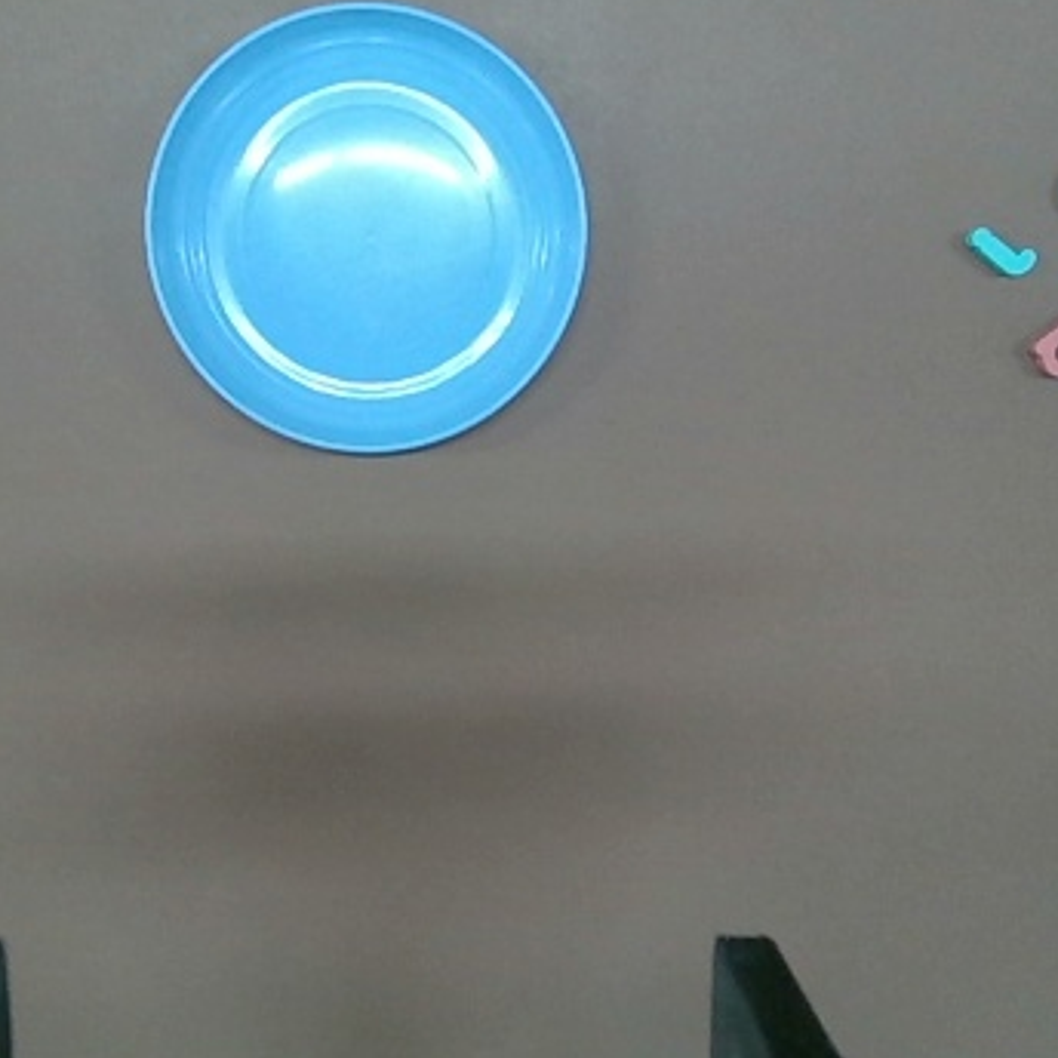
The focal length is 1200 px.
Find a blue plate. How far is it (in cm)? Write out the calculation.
Pixel: (364, 219)
Opposite edges: (209, 70), (524, 386)
Apparent span = √((524 - 209)² + (386 - 70)²) = 446 px
True span ≈ 19.9 cm
Distance from the camera = focal length × true span / apparent span = 1200 × 19.9 / 446 = 53.5 cm
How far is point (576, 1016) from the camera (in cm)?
63.5
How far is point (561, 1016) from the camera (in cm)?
63.5
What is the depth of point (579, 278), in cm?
54.3
